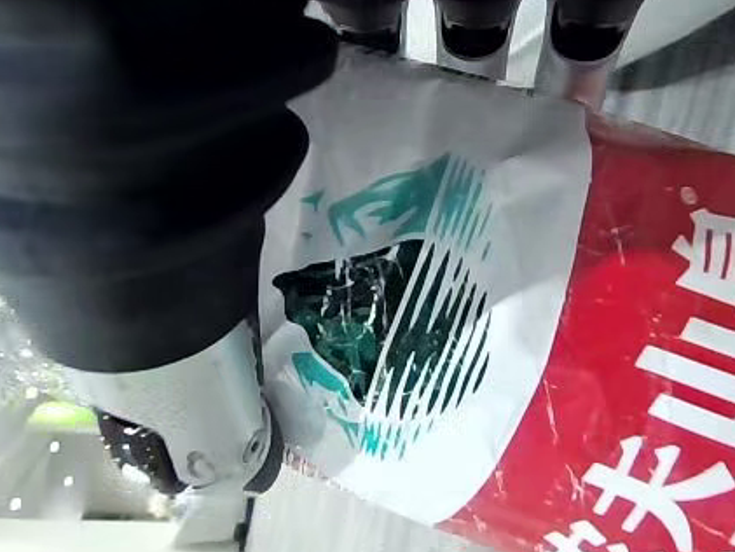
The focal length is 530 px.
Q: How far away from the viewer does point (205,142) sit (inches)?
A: 2.1in
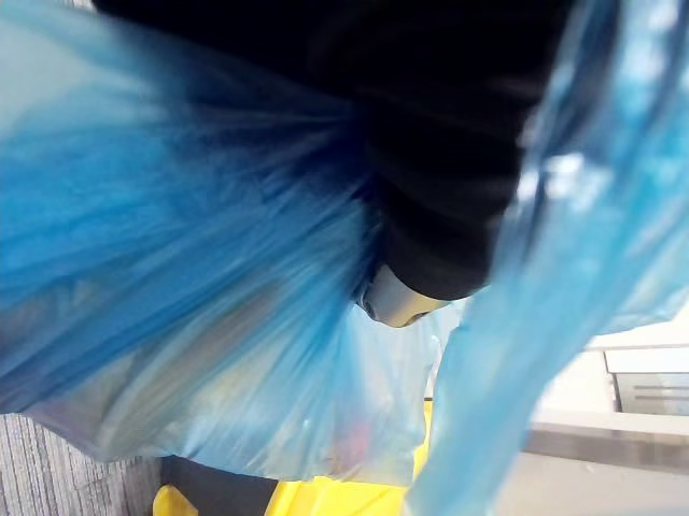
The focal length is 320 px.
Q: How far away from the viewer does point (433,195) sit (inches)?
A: 2.5in
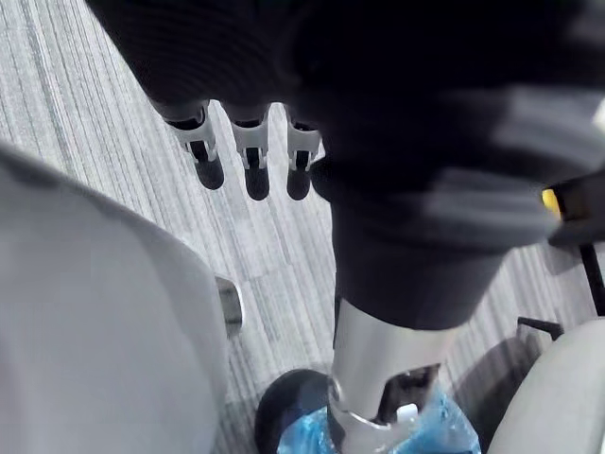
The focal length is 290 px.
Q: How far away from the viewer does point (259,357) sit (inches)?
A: 20.6in
